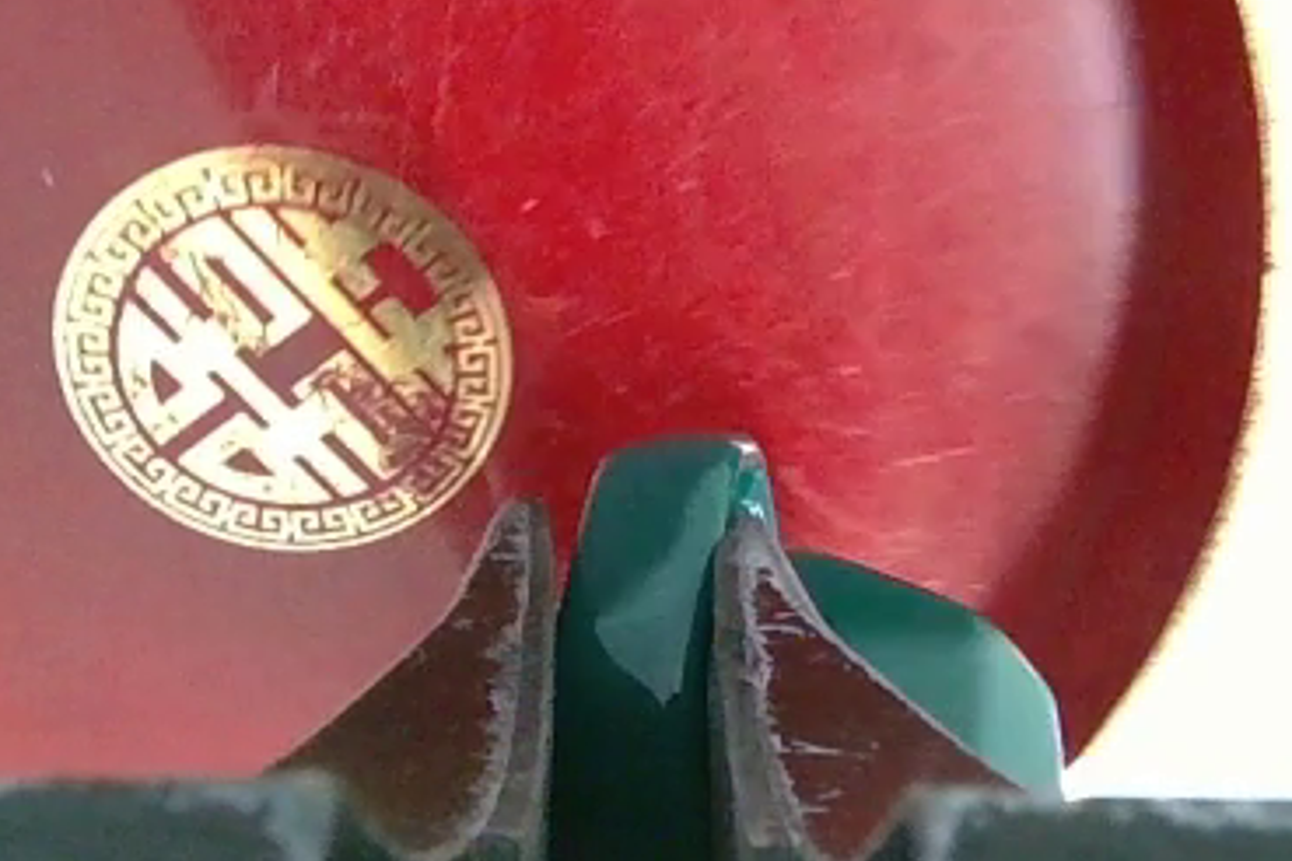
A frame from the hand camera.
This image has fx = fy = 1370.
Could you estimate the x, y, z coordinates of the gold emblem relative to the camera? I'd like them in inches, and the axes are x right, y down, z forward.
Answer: (-2.4, -0.1, 8.6)
